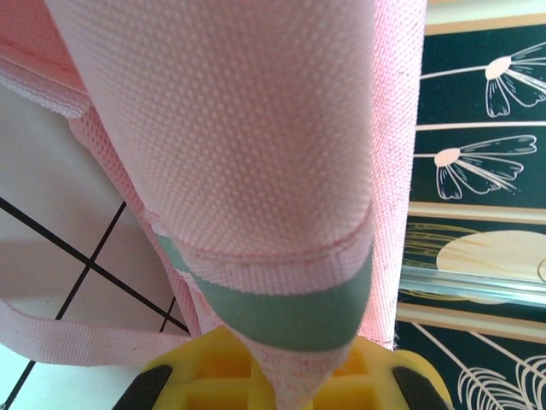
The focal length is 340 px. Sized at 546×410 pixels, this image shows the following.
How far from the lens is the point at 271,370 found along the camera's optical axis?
0.062 m

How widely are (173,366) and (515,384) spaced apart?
2.738 ft

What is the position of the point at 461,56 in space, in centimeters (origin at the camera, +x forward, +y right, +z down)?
(38.1, 21.8, -17.1)

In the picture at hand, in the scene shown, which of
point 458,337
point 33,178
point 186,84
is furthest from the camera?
point 458,337

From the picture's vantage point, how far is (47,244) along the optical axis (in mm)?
178

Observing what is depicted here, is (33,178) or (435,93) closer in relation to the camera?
(33,178)

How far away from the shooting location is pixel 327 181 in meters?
0.050

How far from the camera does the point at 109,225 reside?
216 millimetres

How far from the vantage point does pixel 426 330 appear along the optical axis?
74.6 cm

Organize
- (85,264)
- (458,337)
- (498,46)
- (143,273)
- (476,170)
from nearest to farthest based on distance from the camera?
(85,264)
(143,273)
(498,46)
(476,170)
(458,337)

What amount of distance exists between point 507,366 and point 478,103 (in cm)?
56.1

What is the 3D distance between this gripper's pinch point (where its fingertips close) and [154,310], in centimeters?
19.9

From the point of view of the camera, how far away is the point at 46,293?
179 millimetres

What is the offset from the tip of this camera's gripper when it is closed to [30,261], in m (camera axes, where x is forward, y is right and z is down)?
(0.076, -0.124, -0.006)

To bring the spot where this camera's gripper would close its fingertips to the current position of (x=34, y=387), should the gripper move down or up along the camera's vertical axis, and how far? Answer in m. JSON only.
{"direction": "down", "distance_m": 0.061}

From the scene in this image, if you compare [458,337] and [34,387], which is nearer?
[34,387]

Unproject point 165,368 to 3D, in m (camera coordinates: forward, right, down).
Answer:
(0.063, -0.020, 0.030)

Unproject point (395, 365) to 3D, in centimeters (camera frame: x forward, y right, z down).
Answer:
(6.5, 2.4, 3.1)

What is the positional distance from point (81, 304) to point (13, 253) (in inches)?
2.13

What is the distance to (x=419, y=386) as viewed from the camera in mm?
59

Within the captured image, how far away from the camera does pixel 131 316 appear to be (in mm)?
240

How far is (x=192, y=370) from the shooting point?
0.207ft

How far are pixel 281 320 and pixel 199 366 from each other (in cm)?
2.2

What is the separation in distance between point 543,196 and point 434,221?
0.169 meters

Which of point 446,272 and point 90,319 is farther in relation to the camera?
point 446,272

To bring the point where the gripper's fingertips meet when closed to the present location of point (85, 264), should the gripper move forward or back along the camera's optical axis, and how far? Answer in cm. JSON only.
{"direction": "forward", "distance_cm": 10.8}

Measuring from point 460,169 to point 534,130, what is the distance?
0.106m
